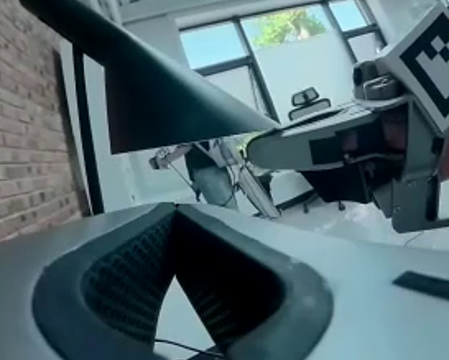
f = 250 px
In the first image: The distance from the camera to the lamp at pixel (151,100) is 182 millimeters.
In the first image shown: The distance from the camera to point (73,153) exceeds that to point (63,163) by 192 millimeters.
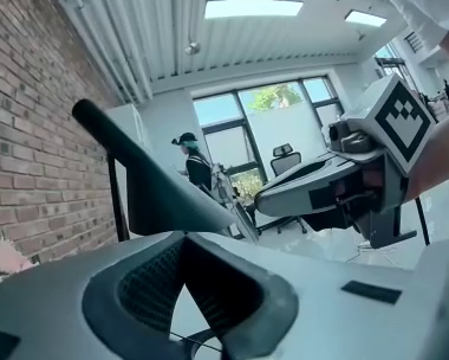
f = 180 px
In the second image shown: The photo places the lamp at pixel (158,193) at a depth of 218 millimeters.
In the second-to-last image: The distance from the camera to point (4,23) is 634 millimeters.
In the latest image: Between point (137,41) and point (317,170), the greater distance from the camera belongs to point (137,41).
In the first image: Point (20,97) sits 809 millimeters from the camera.
